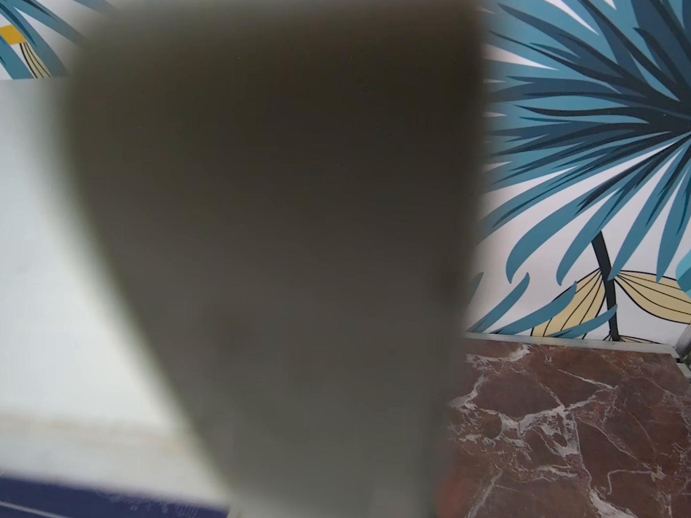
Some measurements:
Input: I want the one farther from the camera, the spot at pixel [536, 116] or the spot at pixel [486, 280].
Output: the spot at pixel [486, 280]
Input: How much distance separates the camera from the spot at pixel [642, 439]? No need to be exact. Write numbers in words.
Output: thirty-four centimetres
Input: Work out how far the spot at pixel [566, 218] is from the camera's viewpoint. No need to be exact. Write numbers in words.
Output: thirty-eight centimetres
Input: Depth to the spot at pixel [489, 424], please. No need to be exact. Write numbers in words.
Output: thirty-seven centimetres
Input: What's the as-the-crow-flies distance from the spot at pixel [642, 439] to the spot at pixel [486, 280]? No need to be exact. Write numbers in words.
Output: twenty-three centimetres
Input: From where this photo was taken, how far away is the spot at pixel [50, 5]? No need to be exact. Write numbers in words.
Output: thirty-seven centimetres
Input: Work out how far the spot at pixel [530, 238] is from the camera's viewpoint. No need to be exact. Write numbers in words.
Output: forty centimetres
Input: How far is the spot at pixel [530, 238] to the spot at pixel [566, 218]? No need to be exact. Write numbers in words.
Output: four centimetres
